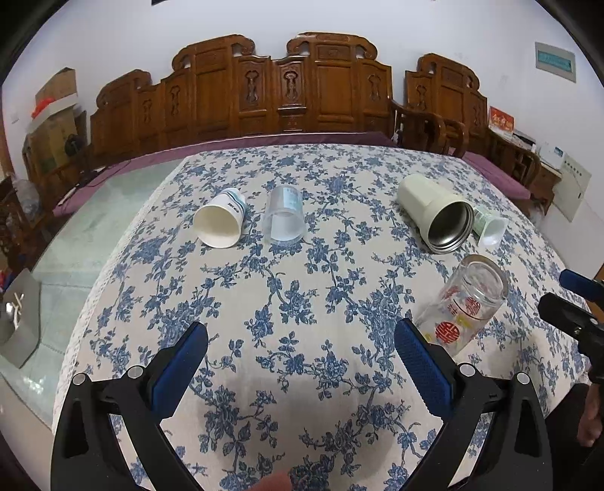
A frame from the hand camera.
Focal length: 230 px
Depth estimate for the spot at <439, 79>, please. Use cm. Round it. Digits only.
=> 96
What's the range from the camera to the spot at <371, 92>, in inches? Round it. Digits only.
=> 42
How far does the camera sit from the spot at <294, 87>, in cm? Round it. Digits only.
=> 105
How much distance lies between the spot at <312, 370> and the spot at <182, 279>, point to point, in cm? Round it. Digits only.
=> 20
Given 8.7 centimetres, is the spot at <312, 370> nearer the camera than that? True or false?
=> False.
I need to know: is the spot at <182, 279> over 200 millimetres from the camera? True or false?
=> True.
